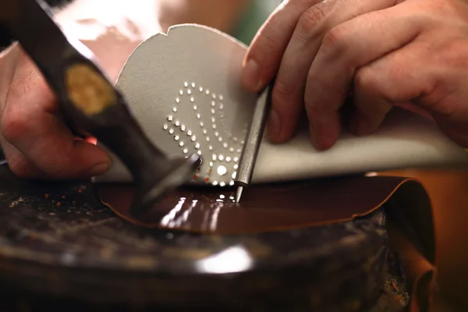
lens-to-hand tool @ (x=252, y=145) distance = 277 millimetres
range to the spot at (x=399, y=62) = 250 millimetres
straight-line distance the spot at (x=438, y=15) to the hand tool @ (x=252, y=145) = 94 millimetres
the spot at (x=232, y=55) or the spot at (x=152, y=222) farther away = the spot at (x=232, y=55)
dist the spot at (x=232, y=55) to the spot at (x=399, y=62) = 80 millimetres
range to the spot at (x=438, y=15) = 255 millimetres
